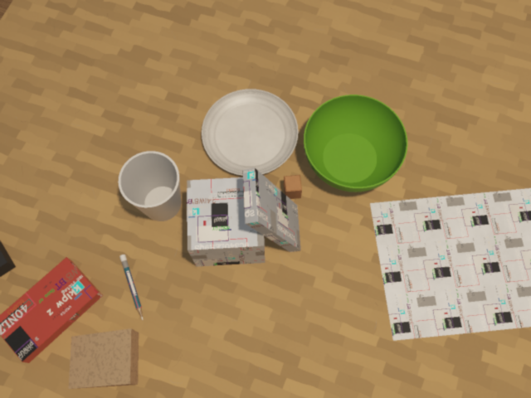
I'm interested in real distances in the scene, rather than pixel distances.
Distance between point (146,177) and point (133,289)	17 cm
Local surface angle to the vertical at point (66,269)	90 deg
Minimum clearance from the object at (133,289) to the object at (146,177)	7 cm
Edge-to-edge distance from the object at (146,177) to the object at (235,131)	7 cm
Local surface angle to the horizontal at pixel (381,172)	49 deg
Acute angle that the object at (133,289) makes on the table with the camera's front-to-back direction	20 deg
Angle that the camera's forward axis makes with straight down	20 deg
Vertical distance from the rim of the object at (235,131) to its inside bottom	1 cm
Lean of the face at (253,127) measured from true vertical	90 deg
